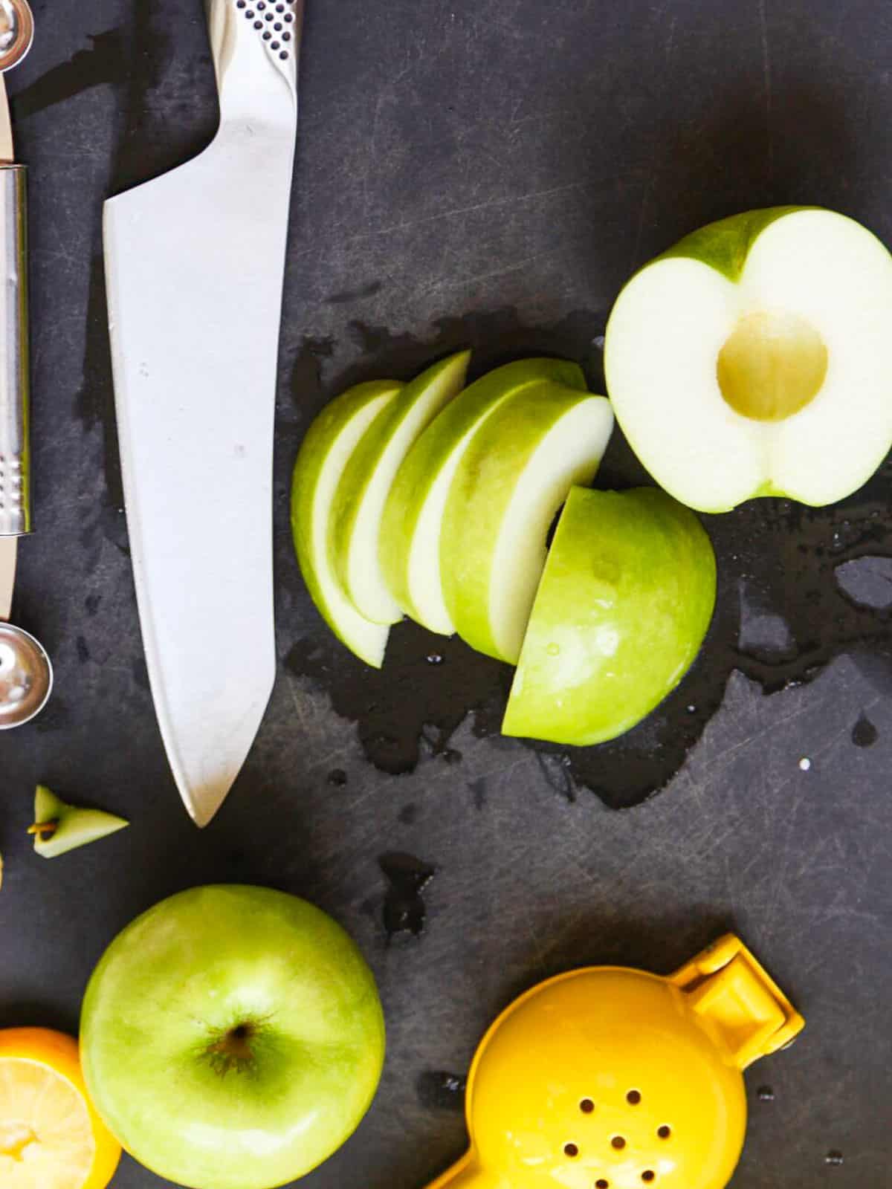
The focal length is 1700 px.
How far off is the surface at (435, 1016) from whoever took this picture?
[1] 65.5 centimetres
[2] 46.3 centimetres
2
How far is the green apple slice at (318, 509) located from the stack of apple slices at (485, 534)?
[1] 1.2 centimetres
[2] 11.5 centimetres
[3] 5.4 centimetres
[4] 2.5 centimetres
3
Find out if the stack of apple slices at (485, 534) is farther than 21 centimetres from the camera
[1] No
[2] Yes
2
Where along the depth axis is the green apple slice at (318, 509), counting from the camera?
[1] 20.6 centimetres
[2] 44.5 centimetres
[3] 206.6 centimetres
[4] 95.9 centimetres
2
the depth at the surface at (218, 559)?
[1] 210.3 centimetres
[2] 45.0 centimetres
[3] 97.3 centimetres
2
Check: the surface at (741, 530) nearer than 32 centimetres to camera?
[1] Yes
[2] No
2
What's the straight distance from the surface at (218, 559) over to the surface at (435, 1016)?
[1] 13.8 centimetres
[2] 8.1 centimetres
1
